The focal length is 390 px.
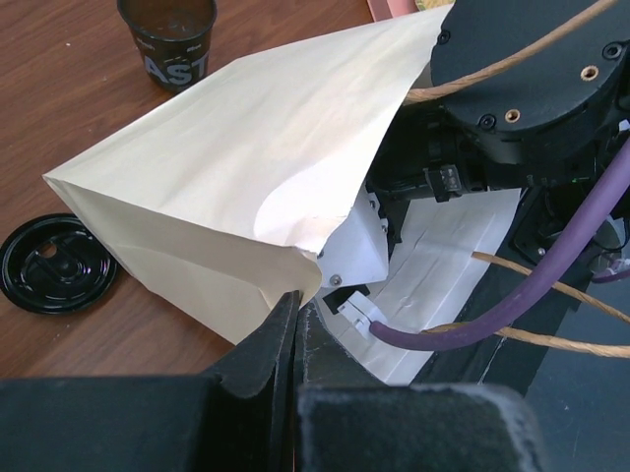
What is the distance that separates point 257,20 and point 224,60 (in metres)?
0.086

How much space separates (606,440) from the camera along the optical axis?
0.410 m

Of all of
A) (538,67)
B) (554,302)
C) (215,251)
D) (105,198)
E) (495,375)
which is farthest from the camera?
(554,302)

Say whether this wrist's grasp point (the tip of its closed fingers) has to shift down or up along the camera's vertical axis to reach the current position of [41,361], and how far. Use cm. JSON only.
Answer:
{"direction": "down", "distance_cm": 7.8}

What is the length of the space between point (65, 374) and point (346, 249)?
292 millimetres

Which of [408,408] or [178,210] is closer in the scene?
[408,408]

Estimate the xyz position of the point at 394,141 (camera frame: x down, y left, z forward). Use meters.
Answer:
(-0.052, -0.038, 0.201)

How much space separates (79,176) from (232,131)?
4.50 inches

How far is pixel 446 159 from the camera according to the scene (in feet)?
0.622

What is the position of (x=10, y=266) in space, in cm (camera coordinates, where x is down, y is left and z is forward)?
(2.3, 25.9, 31.6)

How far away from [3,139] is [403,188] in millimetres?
400

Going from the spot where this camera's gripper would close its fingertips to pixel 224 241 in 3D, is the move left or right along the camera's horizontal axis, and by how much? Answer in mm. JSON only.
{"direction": "left", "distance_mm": 29}

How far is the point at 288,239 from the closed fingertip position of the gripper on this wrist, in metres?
0.033

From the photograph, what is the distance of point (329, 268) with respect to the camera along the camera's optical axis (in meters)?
0.171

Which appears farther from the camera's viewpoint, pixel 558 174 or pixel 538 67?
pixel 558 174

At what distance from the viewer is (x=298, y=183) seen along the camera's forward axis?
138mm

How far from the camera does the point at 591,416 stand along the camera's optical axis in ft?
1.365

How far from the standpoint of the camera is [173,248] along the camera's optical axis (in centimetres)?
19.0

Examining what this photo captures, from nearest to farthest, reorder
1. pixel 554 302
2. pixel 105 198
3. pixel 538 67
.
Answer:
pixel 538 67 → pixel 105 198 → pixel 554 302

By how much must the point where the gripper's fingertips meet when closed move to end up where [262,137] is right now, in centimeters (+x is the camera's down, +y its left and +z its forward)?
(-7.0, 1.8, 2.2)

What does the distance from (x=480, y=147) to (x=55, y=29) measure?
1.638 feet

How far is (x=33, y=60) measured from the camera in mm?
409

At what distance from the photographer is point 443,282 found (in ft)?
0.783

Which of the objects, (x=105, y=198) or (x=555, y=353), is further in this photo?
(x=555, y=353)

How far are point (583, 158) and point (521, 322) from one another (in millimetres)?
320

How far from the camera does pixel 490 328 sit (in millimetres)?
134

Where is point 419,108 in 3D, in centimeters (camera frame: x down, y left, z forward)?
(-6.4, -4.9, 18.9)
